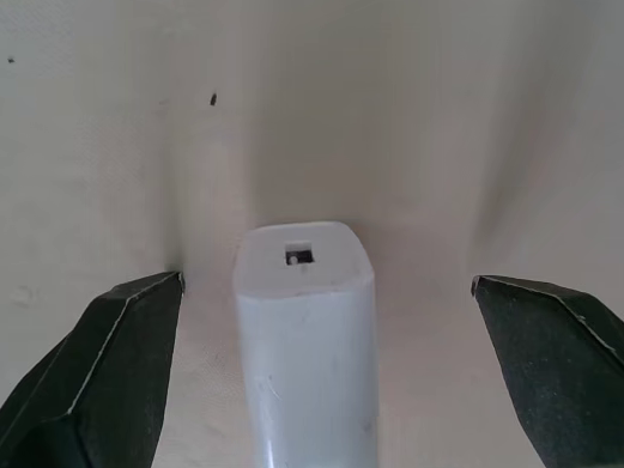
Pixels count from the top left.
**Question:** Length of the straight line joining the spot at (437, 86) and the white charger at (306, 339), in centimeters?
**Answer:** 5.8 cm.

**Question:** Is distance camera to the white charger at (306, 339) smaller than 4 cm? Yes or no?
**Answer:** No.

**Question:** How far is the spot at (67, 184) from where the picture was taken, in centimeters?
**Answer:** 9.7 cm.

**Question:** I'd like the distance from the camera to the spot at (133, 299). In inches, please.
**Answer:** 3.0 in.

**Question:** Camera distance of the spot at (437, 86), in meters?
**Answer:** 0.098 m.

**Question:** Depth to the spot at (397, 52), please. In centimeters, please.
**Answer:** 9.4 cm.

